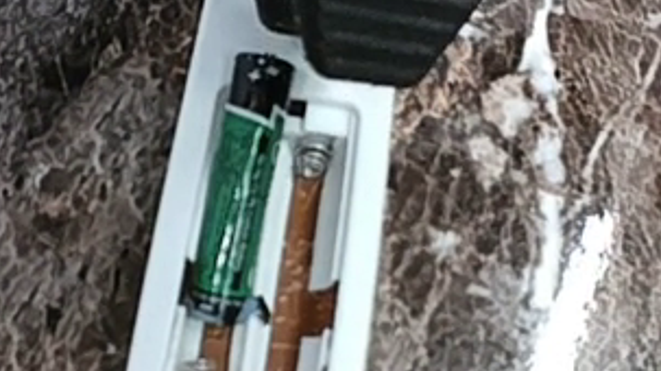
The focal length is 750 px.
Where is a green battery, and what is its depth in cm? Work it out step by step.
Location: (221, 297)
Edges: (218, 324), (258, 54)
Span in the image = sqrt((258 - 218)^2 + (324 - 54)^2) = 273 px
Actual span ≈ 4.4 cm
Distance from the camera = focal length * actual span / span in the image = 750 * 4.4 / 273 = 12.1 cm
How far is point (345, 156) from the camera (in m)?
0.121
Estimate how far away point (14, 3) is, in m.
0.155
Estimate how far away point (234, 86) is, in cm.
12.2
